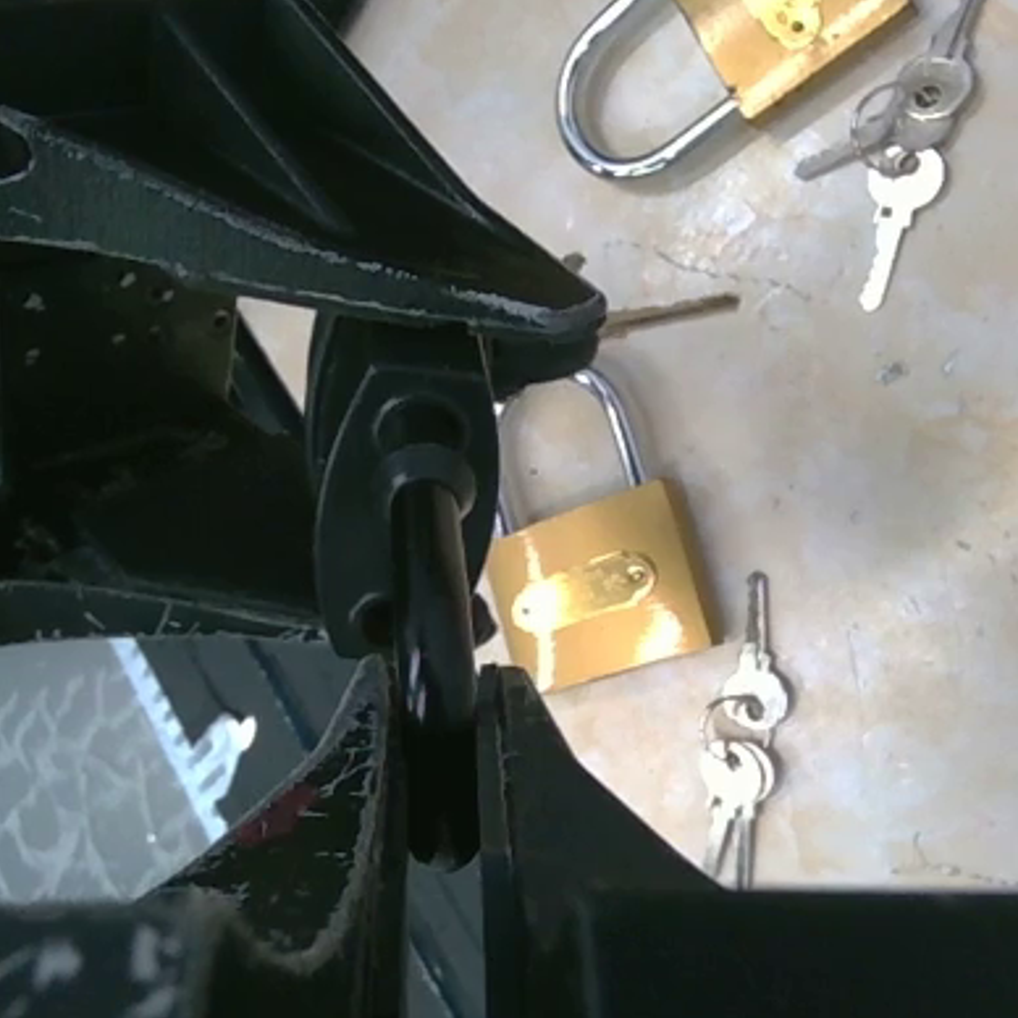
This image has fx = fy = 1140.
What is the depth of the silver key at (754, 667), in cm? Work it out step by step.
Physical size ~ 4.4 cm
Endpoints: (754, 573), (754, 728)
Size in pixels = 728 - 573 = 155 px
Distance from the camera = focal length * physical size / size in pixels = 1140 * 4.4 / 155 = 32.4 cm
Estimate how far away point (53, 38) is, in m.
0.156
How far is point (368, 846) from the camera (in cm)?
8.6
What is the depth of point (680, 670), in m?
0.336
